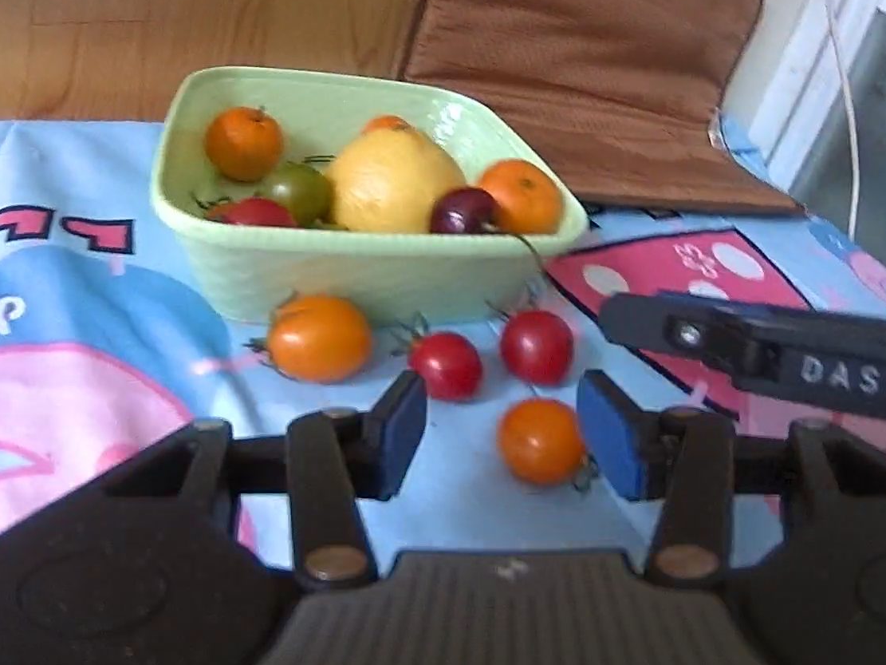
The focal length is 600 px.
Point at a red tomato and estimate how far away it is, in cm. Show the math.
Pixel: (537, 344)
Edge pixels: (501, 335), (572, 359)
Span in the image = sqrt((572 - 501)**2 + (359 - 335)**2) = 75 px
Physical span ~ 2.9 cm
Distance from the camera = focal length * physical span / span in the image = 600 * 2.9 / 75 = 23.2 cm
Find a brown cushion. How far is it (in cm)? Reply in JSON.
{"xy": [573, 5], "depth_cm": 45.6}
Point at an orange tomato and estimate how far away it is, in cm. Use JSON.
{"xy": [542, 445], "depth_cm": 18.0}
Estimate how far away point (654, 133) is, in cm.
55.2
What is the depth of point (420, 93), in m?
0.341
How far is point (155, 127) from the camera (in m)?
0.311
